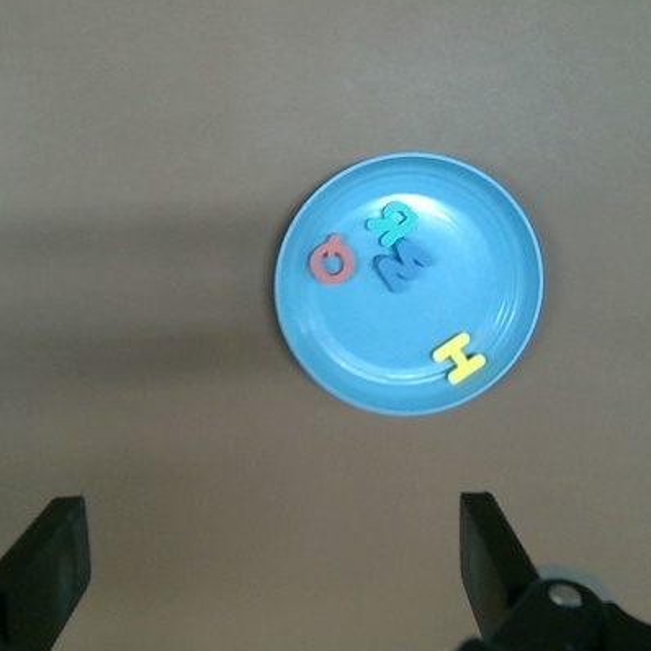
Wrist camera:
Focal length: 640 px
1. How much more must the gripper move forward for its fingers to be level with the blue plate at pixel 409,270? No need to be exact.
Looks like 0.32 metres.
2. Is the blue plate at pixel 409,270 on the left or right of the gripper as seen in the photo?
I'd say right.
